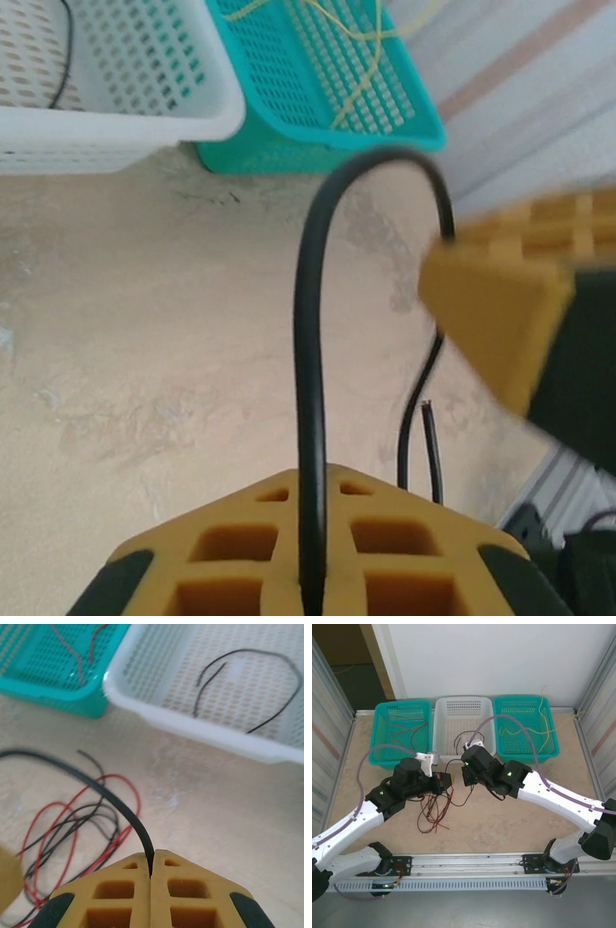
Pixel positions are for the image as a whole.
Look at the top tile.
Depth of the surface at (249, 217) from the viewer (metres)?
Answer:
Approximately 0.429 m.
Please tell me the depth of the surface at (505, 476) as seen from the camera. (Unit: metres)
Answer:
0.541 m, roughly.
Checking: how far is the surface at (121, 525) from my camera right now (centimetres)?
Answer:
27.5 cm from the camera.
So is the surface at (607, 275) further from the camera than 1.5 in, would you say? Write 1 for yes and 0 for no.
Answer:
1
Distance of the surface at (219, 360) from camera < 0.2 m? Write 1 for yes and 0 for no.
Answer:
0
